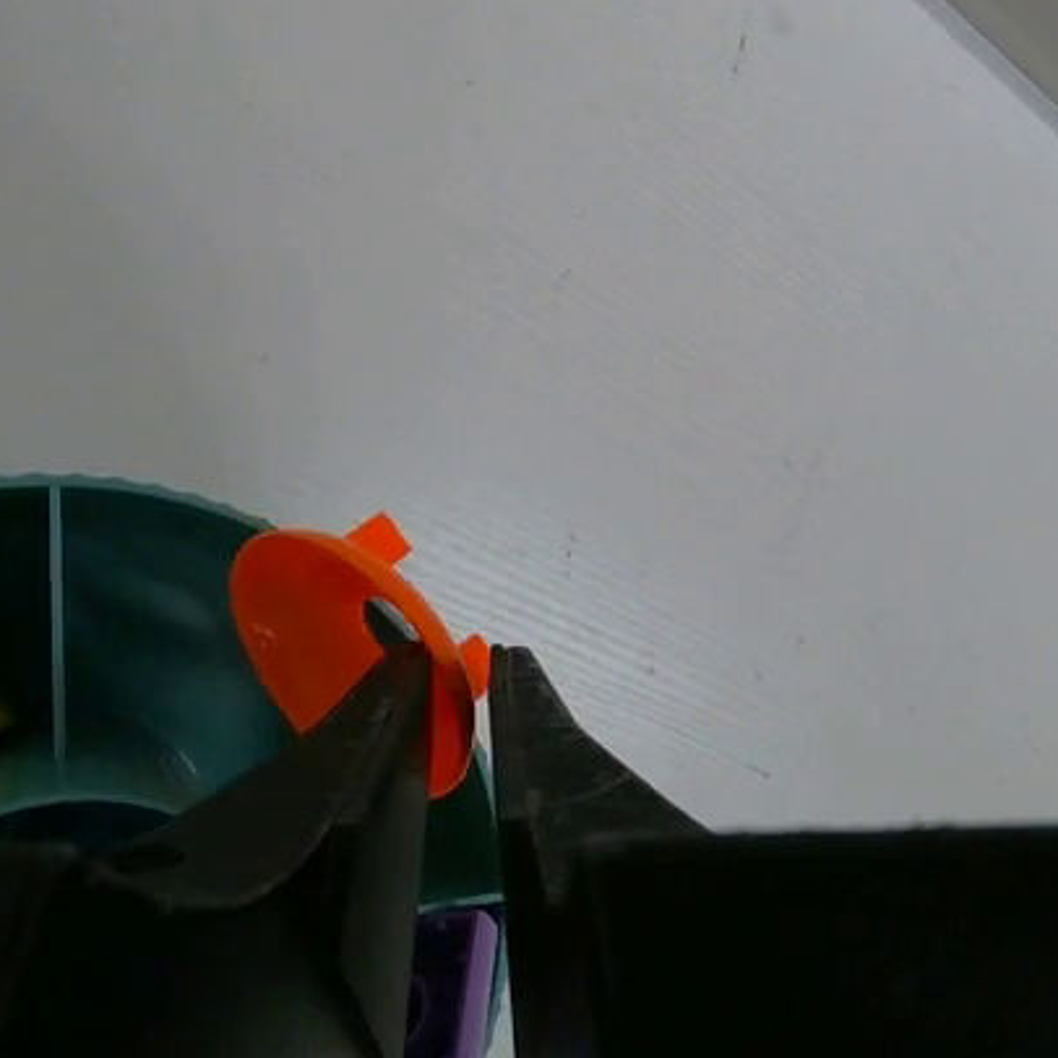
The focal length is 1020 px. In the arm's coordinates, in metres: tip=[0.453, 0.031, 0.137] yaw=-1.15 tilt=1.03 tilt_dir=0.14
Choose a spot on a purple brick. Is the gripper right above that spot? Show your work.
Purple brick: at (439, 1025)
Where the gripper would land: (443, 664)
Gap right in the image ~ 0.008 m
Gap up in the image ~ -0.061 m
Image right, in the arm's axes = (cos(yaw), sin(yaw)) = (cos(-1.15), sin(-1.15)) = (0.408, -0.913)
Image up, in the arm's axes = (-sin(yaw), cos(yaw)) = (0.913, 0.408)
Move = gap right * image right + gap up * image up = 0.008 * (0.408, -0.913) + (-0.061) * (0.913, 0.408) = (-0.052, -0.032) m
Goal = tip + move = (0.453, 0.031) + (-0.052, -0.032) = (0.401, -0.001) m
Distance to move = sqrt((-0.052)**2 + (-0.032)**2) = 0.061 m
Lined up (within 0.02 m)? 0.061 >= 0.02, so no
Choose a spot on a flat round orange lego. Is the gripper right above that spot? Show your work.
Flat round orange lego: at (319, 631)
Where the gripper would land: (443, 664)
Gap right in the image ~ -0.015 m
Gap up in the image ~ 0.004 m
Image right, in the arm's axes = (cos(yaw), sin(yaw)) = (cos(-1.15), sin(-1.15)) = (0.408, -0.913)
Image up, in the arm's axes = (-sin(yaw), cos(yaw)) = (0.913, 0.408)
Move = gap right * image right + gap up * image up = -0.015 * (0.408, -0.913) + 0.004 * (0.913, 0.408) = (-0.002, 0.015) m
Goal = tip + move = (0.453, 0.031) + (-0.002, 0.015) = (0.451, 0.046) m
Distance to move = sqrt((-0.002)**2 + 0.015**2) = 0.015 m
Lined up (within 0.02 m)? 0.015 < 0.02, so yes
